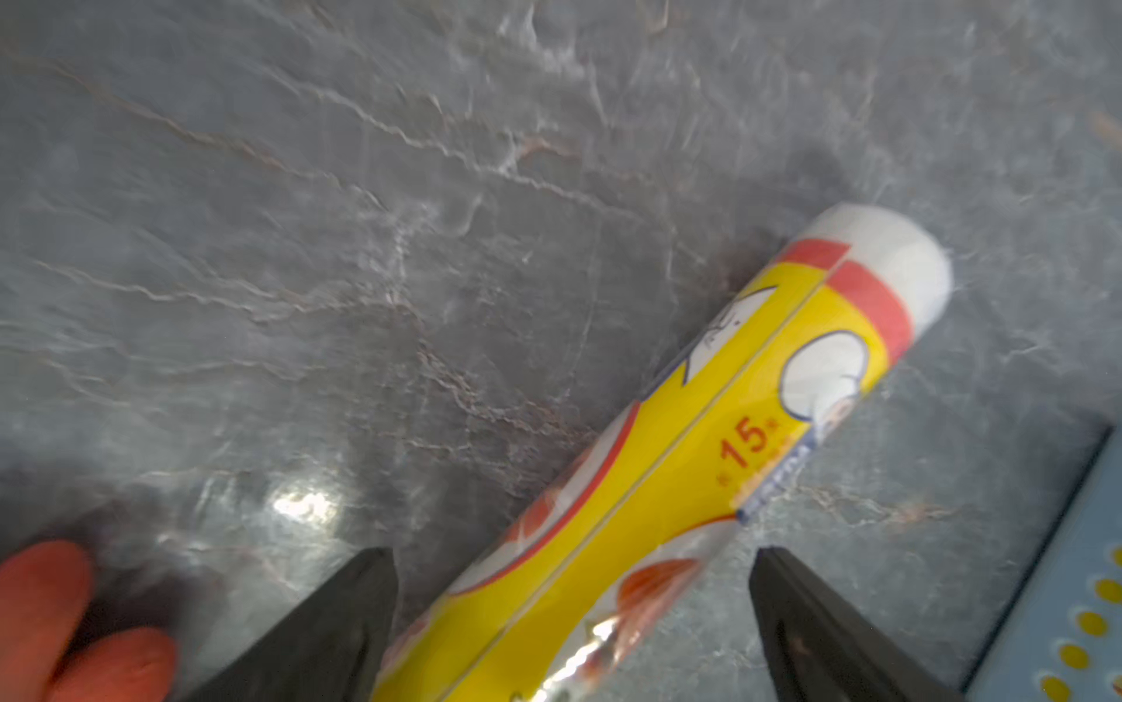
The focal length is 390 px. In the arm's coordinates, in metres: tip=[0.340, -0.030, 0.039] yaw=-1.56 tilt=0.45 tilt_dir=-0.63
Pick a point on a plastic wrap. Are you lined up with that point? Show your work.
Plastic wrap: at (543, 615)
Going straight down, the gripper lands at: (564, 568)
Gap right in the picture ≈ -0.007 m
Gap up in the picture ≈ -0.003 m
Picture right, in the arm's axes = (cos(yaw), sin(yaw)) = (cos(-1.56), sin(-1.56)) = (0.011, -1.000)
Picture up, in the arm's axes = (-sin(yaw), cos(yaw)) = (1.000, 0.011)
Move = gap right × picture right + gap up × picture up = -0.007 × (0.011, -1.000) + (-0.003) × (1.000, 0.011) = (-0.003, 0.007) m
Goal = tip + move = (0.340, -0.030) + (-0.003, 0.007) = (0.337, -0.023) m
Distance to move = √((-0.003)² + 0.007²) = 0.008 m
Lined up (within 0.02 m)? 0.008 < 0.02, so yes
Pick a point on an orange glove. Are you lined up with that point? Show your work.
Orange glove: at (123, 668)
Going straight down, the gripper lands at: (564, 568)
Gap right in the picture ≈ -0.097 m
Gap up in the picture ≈ -0.015 m
Picture right, in the arm's axes = (cos(yaw), sin(yaw)) = (cos(-1.56), sin(-1.56)) = (0.011, -1.000)
Picture up, in the arm's axes = (-sin(yaw), cos(yaw)) = (1.000, 0.011)
Move = gap right × picture right + gap up × picture up = -0.097 × (0.011, -1.000) + (-0.015) × (1.000, 0.011) = (-0.016, 0.097) m
Goal = tip + move = (0.340, -0.030) + (-0.016, 0.097) = (0.324, 0.067) m
Distance to move = √((-0.016)² + 0.097²) = 0.098 m
Lined up (within 0.02 m)? 0.098 ≥ 0.02, so no
